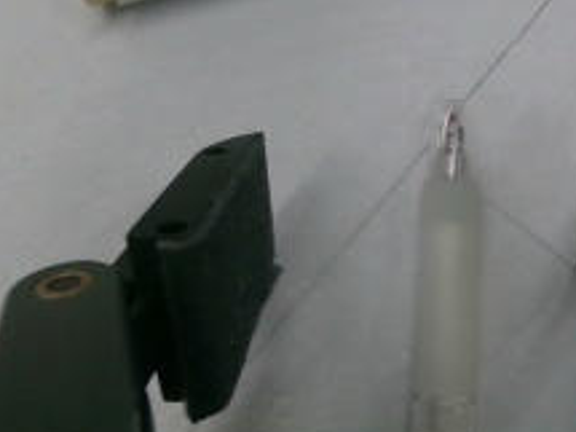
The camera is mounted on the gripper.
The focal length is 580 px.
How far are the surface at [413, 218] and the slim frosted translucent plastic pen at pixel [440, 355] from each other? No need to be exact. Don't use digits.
twenty-seven millimetres
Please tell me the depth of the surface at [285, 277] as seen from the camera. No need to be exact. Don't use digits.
one hundred sixteen millimetres
